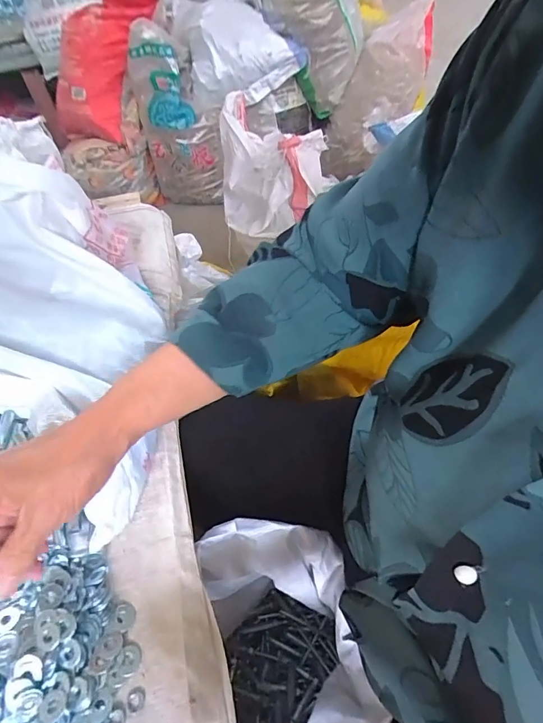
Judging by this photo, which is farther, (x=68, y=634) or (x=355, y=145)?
(x=355, y=145)

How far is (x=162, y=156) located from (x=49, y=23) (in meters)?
0.66

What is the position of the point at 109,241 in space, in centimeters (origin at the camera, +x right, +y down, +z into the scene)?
(-20.3, -15.0, 53.0)

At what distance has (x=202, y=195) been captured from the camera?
161.2 cm

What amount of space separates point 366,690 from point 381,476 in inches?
9.68

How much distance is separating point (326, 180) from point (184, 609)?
0.87 m

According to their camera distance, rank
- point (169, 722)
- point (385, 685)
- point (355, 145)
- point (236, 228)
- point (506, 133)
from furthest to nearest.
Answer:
point (355, 145), point (236, 228), point (385, 685), point (169, 722), point (506, 133)

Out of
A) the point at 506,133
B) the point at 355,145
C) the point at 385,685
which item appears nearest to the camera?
the point at 506,133

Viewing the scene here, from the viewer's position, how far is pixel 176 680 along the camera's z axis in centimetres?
30.6

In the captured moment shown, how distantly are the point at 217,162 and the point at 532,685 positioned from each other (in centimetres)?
160.8

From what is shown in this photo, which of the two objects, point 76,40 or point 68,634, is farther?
point 76,40

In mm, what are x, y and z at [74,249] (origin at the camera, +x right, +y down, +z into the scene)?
(-212, -121, 457)

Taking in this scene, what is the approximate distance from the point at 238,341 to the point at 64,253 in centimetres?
25.3

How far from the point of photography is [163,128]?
4.675ft

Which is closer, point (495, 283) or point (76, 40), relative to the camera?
point (495, 283)

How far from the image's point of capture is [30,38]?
162.3cm

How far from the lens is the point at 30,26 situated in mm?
1585

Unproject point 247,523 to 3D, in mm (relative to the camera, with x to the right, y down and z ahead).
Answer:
(-25, 167, 437)

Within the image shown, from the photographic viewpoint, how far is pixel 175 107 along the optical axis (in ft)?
4.56

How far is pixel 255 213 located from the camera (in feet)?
3.00

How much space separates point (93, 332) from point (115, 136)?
4.470 feet

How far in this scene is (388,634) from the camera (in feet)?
1.06

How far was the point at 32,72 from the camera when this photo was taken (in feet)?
5.77
